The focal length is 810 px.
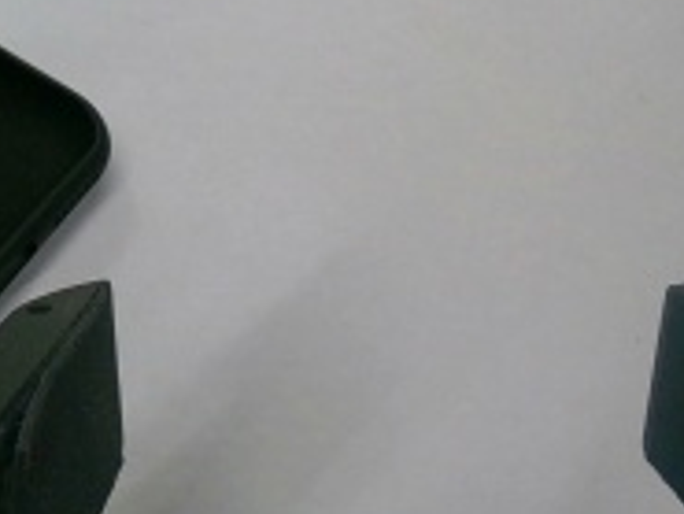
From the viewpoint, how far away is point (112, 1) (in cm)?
19.1

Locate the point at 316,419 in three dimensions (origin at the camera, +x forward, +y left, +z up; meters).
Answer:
(0.152, 0.005, -0.031)

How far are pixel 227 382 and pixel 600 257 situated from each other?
0.10m

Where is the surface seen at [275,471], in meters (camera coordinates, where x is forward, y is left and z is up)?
(0.144, 0.012, -0.039)

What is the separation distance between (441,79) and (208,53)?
0.06 metres

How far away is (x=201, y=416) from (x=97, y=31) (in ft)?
0.31

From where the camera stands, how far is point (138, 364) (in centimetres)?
14.7

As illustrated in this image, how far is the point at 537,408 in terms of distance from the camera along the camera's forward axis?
16.9 cm

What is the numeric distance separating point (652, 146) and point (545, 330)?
0.243 feet

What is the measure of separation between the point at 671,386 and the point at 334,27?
0.14m

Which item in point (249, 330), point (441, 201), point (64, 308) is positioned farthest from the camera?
point (441, 201)

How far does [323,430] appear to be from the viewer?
5.95 inches

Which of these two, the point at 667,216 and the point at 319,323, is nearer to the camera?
the point at 319,323

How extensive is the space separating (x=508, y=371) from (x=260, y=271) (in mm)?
57

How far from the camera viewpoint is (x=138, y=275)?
0.512 ft

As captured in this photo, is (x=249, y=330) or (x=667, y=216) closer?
(x=249, y=330)

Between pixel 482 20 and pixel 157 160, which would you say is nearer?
pixel 157 160

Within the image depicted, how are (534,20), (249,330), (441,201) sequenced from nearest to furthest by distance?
(249,330)
(441,201)
(534,20)

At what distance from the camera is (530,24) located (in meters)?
0.23

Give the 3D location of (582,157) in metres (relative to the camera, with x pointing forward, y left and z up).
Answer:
(0.213, -0.062, 0.025)

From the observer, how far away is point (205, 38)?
194 millimetres

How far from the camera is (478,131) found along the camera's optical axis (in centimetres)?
20.6

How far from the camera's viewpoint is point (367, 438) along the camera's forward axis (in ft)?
0.50
